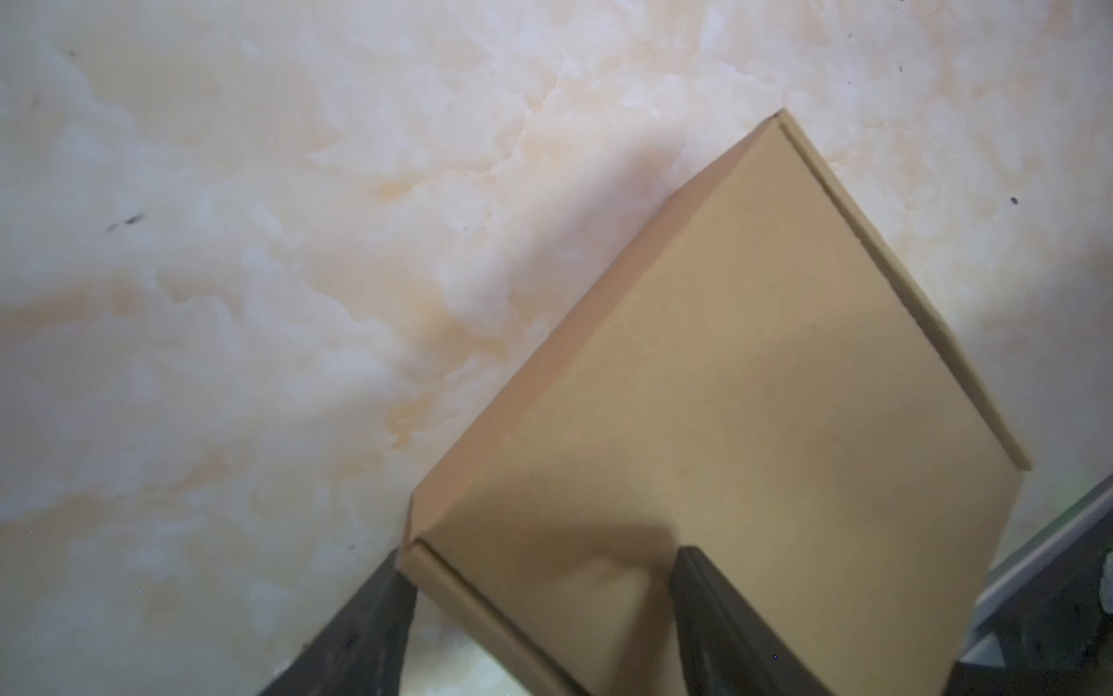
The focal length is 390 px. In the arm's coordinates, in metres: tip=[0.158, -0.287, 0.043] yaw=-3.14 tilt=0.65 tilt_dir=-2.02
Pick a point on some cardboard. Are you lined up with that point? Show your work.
Cardboard: pixel (751, 407)
Spot straight below the gripper: (544, 567)
Gap right in the picture ≈ 0.052 m
Gap up in the picture ≈ 0.036 m
Picture right, in the arm's axes = (cos(yaw), sin(yaw)) = (cos(-3.14), sin(-3.14)) = (-1.000, -0.002)
Picture up, in the arm's axes = (-sin(yaw), cos(yaw)) = (0.002, -1.000)
Move = gap right × picture right + gap up × picture up = 0.052 × (-1.000, -0.002) + 0.036 × (0.002, -1.000) = (-0.052, -0.036) m
New position = tip + move = (0.158, -0.287) + (-0.052, -0.036) = (0.106, -0.323) m
Distance to move = √((-0.052)² + (-0.036)²) = 0.063 m
Lined up (within 0.02 m)? 0.063 ≥ 0.02, so no
